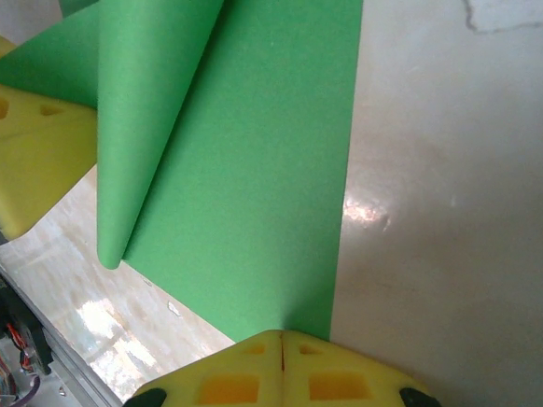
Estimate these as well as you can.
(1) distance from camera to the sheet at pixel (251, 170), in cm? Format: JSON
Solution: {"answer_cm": 8.0}
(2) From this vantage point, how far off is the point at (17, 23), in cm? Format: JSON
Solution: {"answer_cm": 13.9}
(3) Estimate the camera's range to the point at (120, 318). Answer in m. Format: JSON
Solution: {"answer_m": 0.174}
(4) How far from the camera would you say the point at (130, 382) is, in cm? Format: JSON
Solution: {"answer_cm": 20.3}
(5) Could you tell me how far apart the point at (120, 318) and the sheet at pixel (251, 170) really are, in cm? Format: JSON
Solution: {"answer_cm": 13.2}
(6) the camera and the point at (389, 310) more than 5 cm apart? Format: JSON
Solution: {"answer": true}
